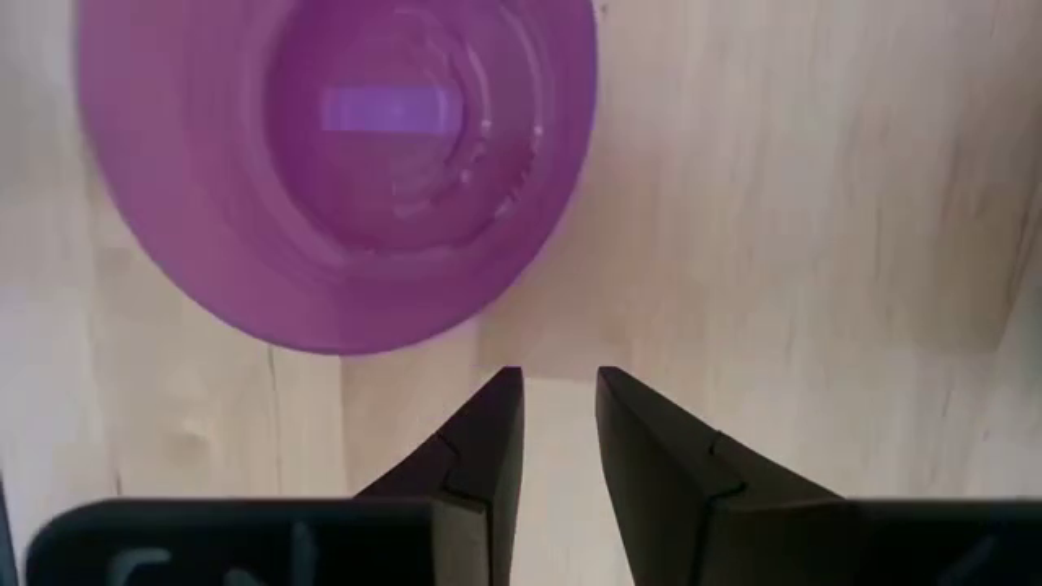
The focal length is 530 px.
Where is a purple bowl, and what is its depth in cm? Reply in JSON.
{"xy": [342, 139], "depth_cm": 15.4}
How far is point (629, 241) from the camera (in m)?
0.147
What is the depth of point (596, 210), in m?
0.147
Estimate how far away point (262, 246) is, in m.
0.144
